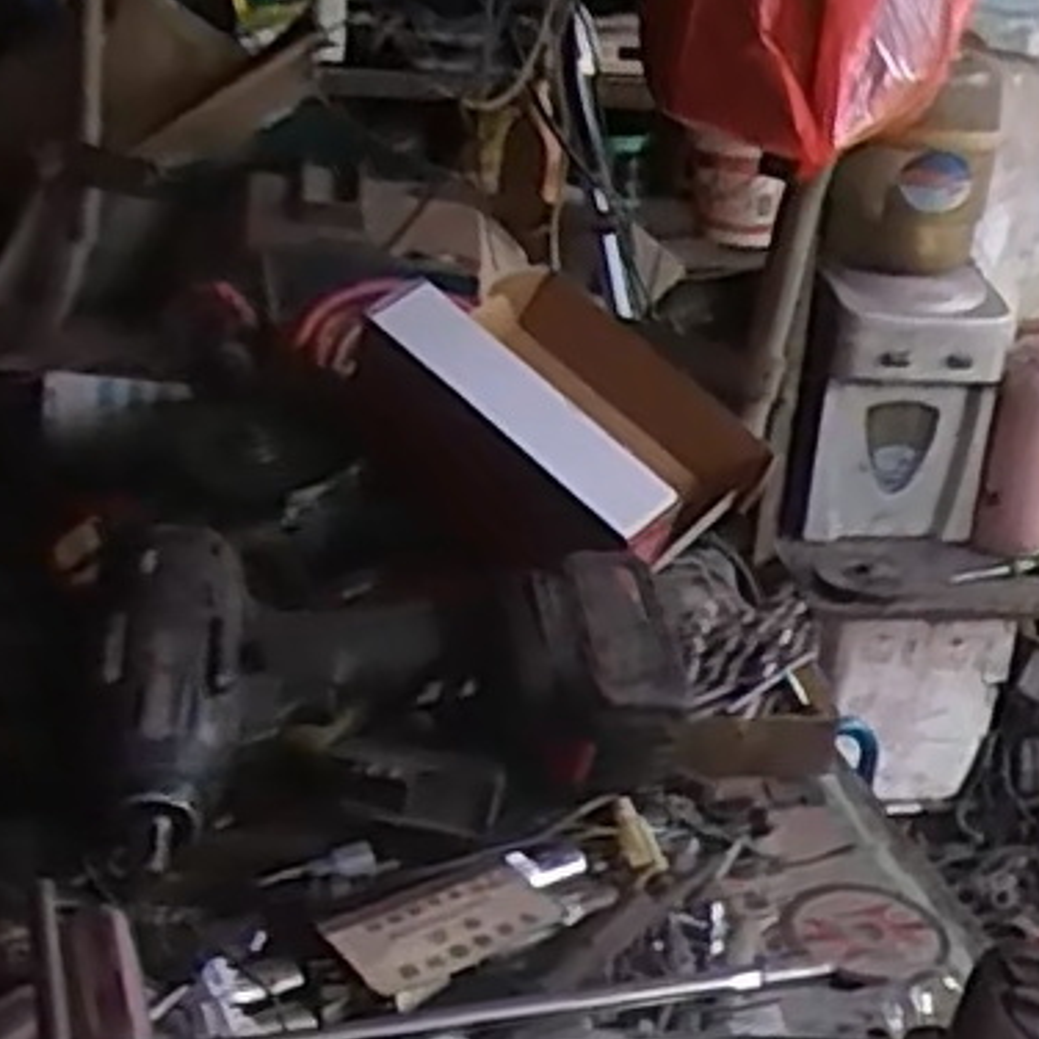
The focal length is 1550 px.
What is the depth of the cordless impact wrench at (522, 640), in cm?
72.3
